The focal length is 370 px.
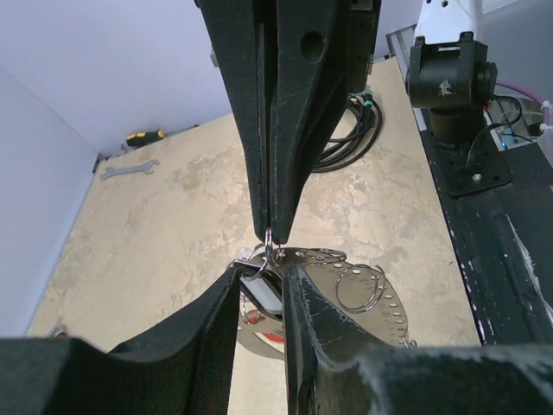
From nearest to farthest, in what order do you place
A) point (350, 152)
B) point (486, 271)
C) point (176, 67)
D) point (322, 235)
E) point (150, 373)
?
point (150, 373) < point (486, 271) < point (322, 235) < point (350, 152) < point (176, 67)

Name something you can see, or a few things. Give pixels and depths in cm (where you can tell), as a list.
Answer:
- red tag (274,337)
- coiled black cable (355,130)
- keyring (339,290)
- black-headed key (265,297): 16.9 cm

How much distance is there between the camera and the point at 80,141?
2.985 ft

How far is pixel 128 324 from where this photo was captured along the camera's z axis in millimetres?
562

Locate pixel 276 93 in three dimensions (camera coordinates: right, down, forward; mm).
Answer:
(0, -41, 134)

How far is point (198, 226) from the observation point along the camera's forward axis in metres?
0.621

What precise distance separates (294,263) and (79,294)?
611 mm

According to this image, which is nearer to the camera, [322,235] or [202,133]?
[322,235]

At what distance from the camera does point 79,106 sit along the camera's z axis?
0.843m

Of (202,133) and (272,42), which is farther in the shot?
(202,133)

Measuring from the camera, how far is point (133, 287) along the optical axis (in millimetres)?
603

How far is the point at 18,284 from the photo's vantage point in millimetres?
693

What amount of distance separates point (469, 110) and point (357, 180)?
0.172m

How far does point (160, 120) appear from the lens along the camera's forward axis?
2.841 feet

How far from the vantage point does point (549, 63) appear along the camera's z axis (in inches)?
19.43

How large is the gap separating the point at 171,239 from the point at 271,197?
51.5cm

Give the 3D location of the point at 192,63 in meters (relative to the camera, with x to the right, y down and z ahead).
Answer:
(-0.167, -0.286, 0.743)

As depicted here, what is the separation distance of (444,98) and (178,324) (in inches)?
15.59
